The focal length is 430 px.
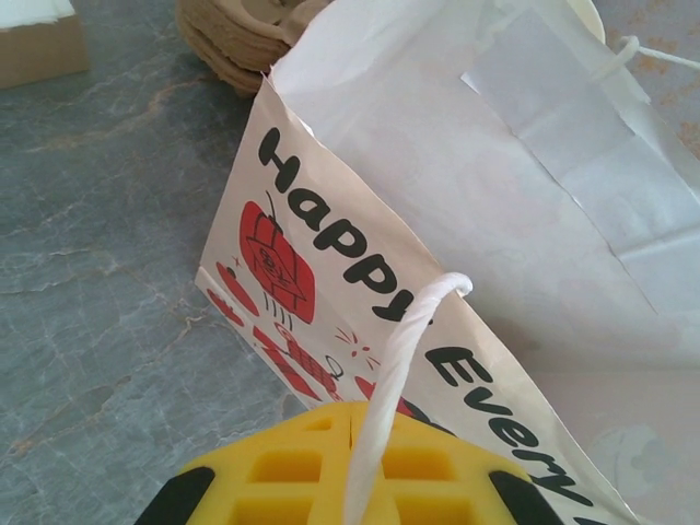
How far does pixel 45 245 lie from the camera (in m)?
0.298

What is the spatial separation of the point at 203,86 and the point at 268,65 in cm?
9.1

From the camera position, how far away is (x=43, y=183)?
0.306m

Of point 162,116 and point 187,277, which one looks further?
point 162,116

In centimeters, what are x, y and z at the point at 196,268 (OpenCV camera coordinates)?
(-11.6, 0.4, 33.4)

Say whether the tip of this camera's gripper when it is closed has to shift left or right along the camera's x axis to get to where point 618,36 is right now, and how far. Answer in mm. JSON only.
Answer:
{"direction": "right", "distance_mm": 441}

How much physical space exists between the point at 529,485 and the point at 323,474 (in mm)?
29

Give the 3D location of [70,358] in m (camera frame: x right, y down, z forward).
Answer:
(-0.185, 0.064, 0.288)

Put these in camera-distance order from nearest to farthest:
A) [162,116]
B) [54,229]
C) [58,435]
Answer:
1. [58,435]
2. [54,229]
3. [162,116]

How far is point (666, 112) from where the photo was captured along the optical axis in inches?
25.33

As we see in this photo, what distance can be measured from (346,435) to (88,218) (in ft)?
1.017

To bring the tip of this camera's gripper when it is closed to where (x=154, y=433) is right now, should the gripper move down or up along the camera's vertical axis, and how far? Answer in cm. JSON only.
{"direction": "down", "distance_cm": 8.4}

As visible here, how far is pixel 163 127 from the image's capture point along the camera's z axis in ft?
1.150

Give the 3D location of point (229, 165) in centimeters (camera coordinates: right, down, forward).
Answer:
(-9.8, -8.3, 36.6)

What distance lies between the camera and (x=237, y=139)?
37.5cm

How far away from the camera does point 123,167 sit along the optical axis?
33.1 centimetres

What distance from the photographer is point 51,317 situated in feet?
0.949

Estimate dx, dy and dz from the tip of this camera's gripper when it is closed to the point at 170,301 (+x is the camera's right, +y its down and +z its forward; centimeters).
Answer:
(-13.2, -0.6, 22.8)

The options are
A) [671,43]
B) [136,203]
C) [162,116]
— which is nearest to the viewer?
[136,203]

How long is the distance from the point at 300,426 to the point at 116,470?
27.2 cm

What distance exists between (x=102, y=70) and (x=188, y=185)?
4.49 inches

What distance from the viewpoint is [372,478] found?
0.061m

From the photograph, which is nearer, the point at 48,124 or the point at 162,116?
the point at 48,124

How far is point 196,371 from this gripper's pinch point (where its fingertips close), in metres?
0.254

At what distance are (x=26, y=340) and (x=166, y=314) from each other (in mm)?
87

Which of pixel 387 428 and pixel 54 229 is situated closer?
pixel 387 428

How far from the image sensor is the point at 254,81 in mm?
333
